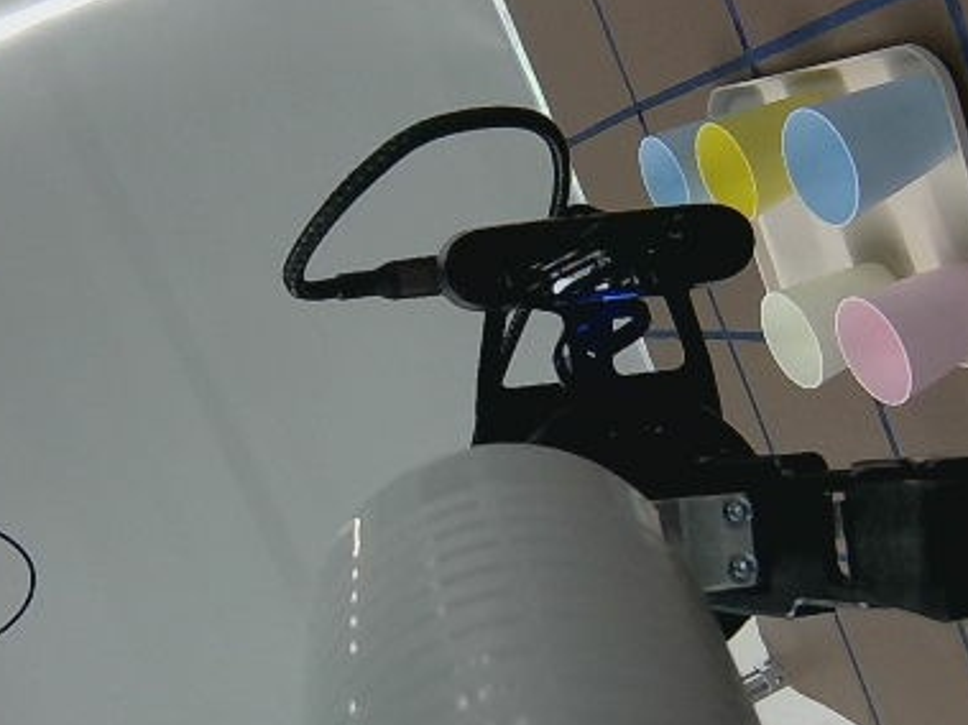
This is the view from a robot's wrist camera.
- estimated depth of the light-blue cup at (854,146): 27.4 in
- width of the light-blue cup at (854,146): 2.6 in
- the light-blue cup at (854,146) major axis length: 3.9 in
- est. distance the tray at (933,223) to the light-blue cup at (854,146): 5.2 in
